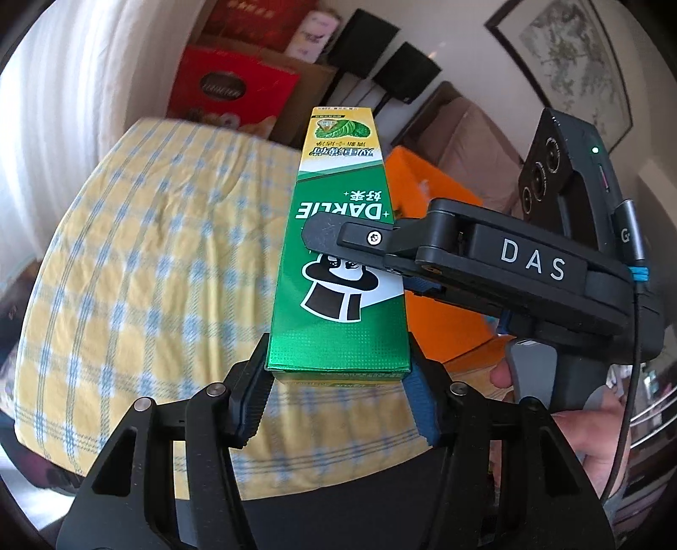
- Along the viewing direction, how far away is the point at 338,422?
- 6.8 in from the camera.
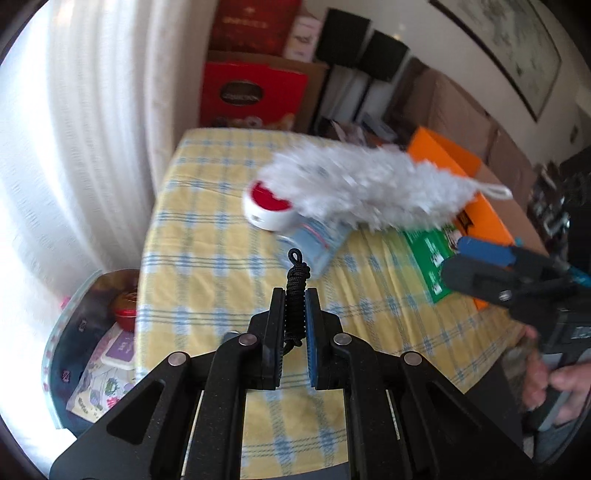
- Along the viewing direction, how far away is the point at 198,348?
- 5.1 in from the camera.
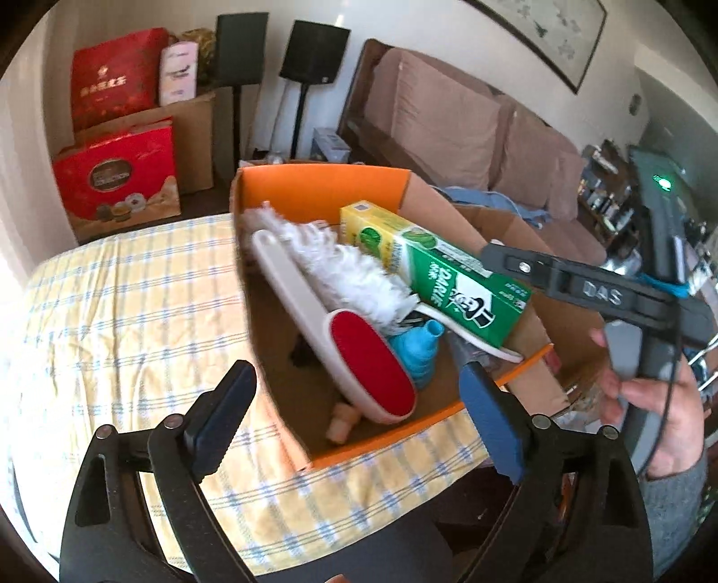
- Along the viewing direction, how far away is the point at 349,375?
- 7.7 in from the camera.
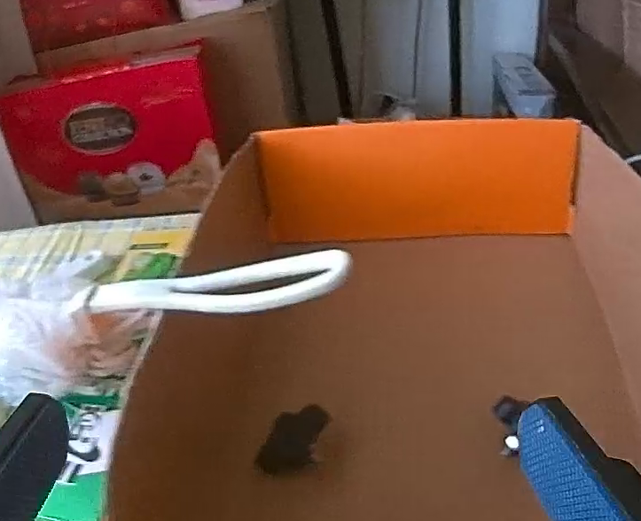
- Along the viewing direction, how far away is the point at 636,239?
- 11.3 in from the camera.
